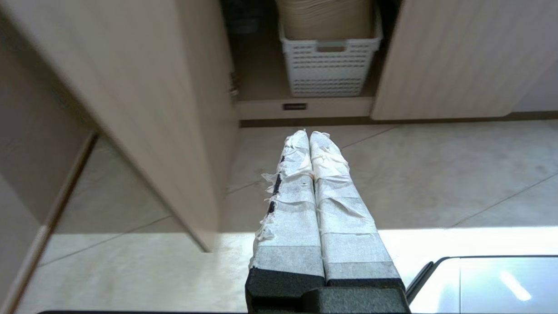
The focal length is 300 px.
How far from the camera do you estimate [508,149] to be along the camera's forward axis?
84.5 cm

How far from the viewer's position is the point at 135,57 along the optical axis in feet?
1.183

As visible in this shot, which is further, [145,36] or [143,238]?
[143,238]

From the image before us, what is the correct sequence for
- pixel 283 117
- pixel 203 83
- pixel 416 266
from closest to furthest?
pixel 203 83
pixel 416 266
pixel 283 117

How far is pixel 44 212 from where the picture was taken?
771 millimetres

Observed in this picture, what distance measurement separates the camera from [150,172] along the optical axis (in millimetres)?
404

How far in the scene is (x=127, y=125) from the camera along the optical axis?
350mm

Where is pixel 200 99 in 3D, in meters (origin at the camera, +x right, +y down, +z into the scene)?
(-0.152, -0.111, 0.577)

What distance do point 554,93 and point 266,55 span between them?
0.857 metres

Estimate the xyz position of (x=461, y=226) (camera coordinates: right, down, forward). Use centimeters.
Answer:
(45.6, 17.3, 72.3)

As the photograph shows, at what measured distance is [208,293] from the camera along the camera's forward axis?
0.675 meters

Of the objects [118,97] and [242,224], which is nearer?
[118,97]

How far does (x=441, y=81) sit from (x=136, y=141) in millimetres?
734

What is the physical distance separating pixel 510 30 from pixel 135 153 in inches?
30.85

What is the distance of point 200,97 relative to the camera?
57.7 cm

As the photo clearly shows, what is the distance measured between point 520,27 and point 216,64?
0.669 m

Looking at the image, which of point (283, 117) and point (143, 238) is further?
point (283, 117)

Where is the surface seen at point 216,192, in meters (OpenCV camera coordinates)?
(-0.147, 0.084, 0.697)

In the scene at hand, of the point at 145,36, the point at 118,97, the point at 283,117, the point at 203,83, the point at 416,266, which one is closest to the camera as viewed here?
the point at 118,97

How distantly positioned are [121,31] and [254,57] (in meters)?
0.736

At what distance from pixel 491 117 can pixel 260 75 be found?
0.744 metres

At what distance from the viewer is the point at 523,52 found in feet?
2.234

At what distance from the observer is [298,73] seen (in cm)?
83.9
